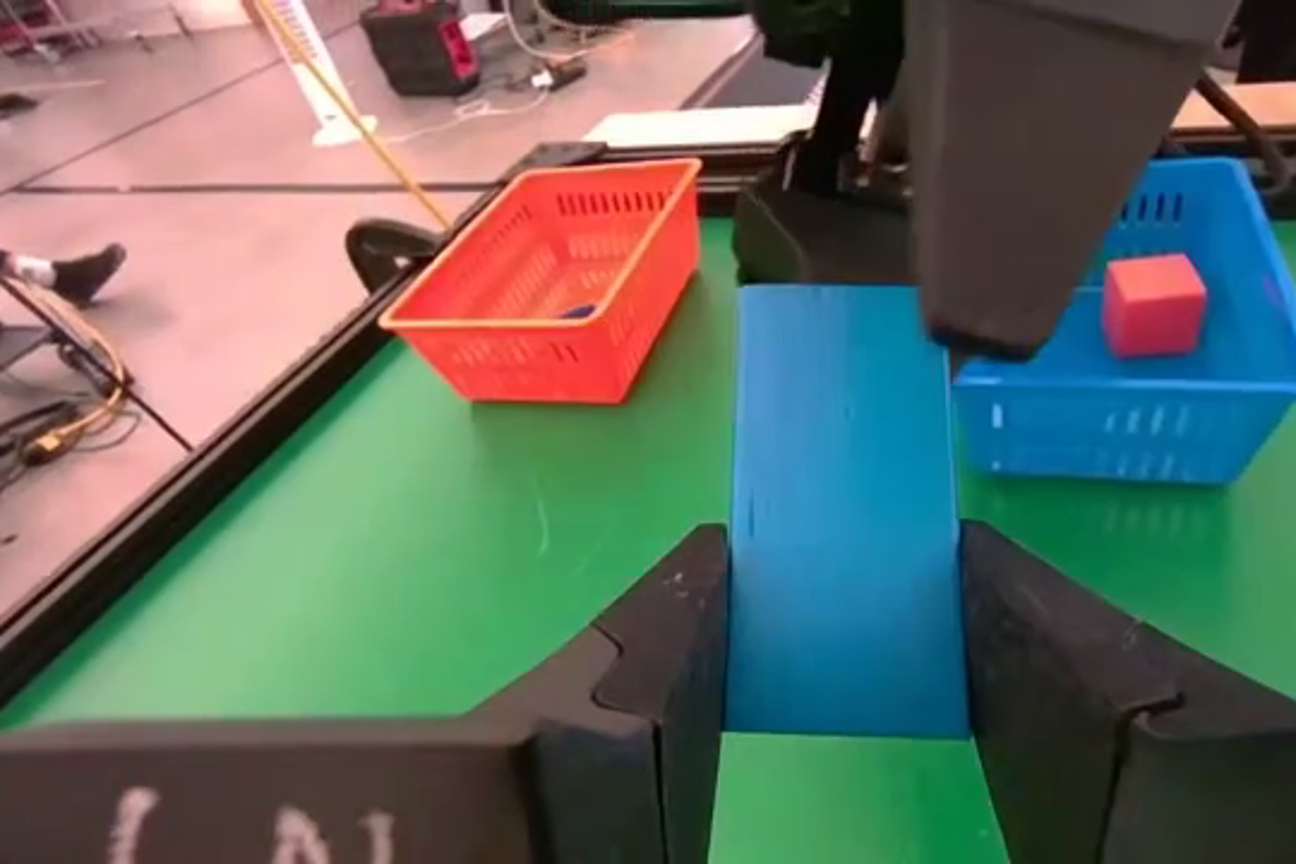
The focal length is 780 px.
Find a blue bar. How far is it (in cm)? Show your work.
Location: (843, 502)
Edge pixels: (846, 733), (858, 287)
Apparent size = √((858 - 846)² + (733 - 287)²) = 446 px
Physical size ≈ 6.0 cm
Distance from the camera = focal length · physical size / apparent size = 780 · 6.0 / 446 = 10.5 cm
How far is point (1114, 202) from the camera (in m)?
0.077
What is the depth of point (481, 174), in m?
2.937
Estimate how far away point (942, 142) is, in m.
0.078
